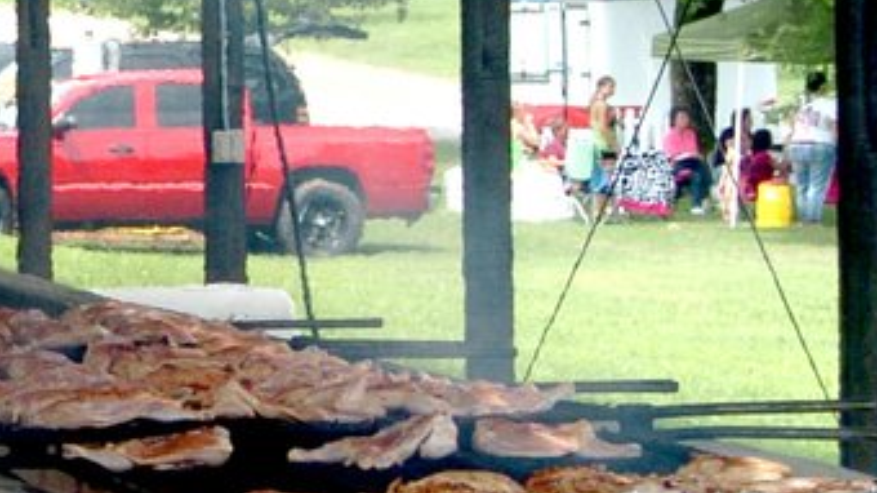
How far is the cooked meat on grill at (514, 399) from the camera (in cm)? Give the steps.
Edges: (462, 393), (573, 393)
Real span ≈ 24.9 cm
Apparent span = 573 - 462 = 111 px
Focal length ≈ 3030 px
Distance from the camera = focal length × real span / apparent span = 3030 × 24.9 / 111 = 679.7 cm
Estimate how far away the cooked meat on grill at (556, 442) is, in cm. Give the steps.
Edges: (471, 440), (635, 443)
Real span ≈ 33.3 cm
Apparent span = √((635 - 471)² + (443 - 440)²) = 164 px
Distance from the camera = focal length × real span / apparent span = 3030 × 33.3 / 164 = 615.2 cm
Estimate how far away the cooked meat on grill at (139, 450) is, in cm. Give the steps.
Edges: (63, 456), (231, 439)
Real span ≈ 33.3 cm
Apparent span = √((231 - 63)² + (456 - 439)²) = 169 px
Distance from the camera = focal length × real span / apparent span = 3030 × 33.3 / 169 = 597.0 cm
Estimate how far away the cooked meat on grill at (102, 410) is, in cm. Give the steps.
Edges: (24, 424), (196, 411)
Real span ≈ 37.0 cm
Apparent span = √((196 - 24)² + (424 - 411)²) = 172 px
Distance from the camera = focal length × real span / apparent span = 3030 × 37.0 / 172 = 651.8 cm
